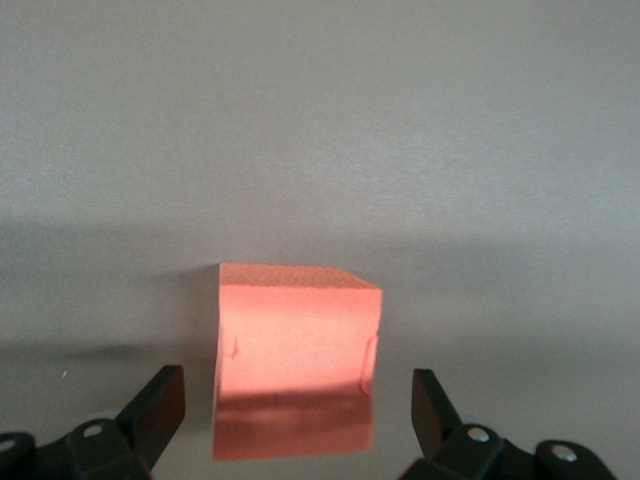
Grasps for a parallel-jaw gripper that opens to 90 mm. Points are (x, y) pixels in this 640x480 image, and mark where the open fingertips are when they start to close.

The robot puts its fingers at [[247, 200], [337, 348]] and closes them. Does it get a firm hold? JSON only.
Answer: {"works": false, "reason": "finger_hits_object"}

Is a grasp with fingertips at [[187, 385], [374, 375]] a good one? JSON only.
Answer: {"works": true}

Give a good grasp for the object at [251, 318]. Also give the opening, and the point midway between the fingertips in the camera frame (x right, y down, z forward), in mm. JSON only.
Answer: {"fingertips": [[188, 418], [380, 342]], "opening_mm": 85, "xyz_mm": [-15, 57, 163]}

